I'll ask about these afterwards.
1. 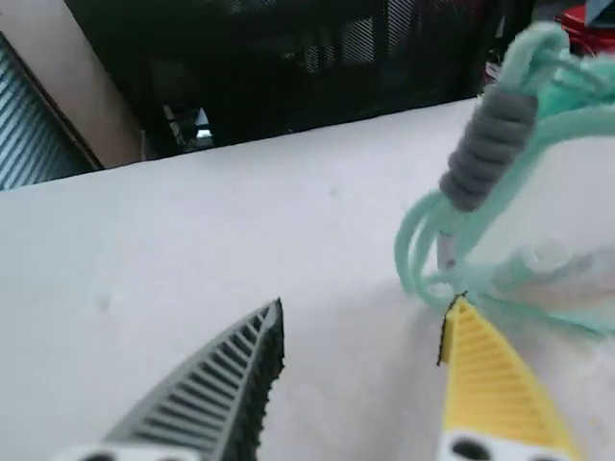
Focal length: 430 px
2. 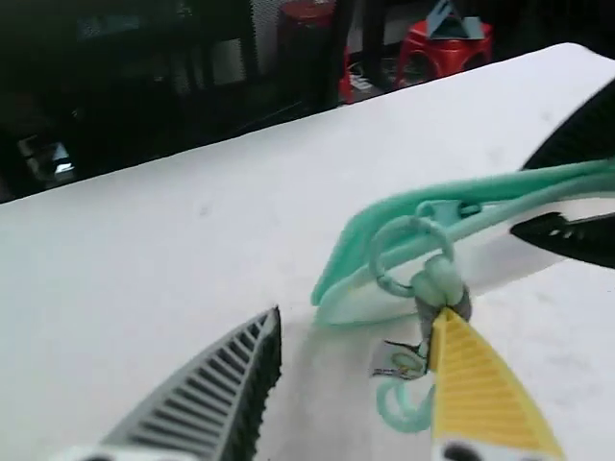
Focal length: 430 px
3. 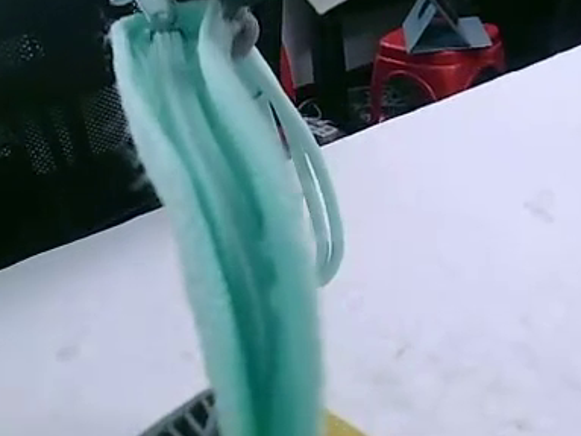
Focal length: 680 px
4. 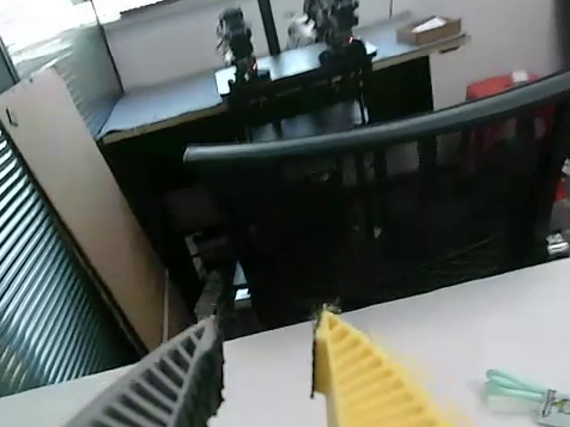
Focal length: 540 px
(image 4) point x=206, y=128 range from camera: 59.1 inches
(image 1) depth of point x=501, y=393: 3.7 inches
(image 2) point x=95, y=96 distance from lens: 22.3 inches
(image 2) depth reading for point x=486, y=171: 16.8 inches
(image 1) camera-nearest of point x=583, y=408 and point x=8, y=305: point x=583, y=408
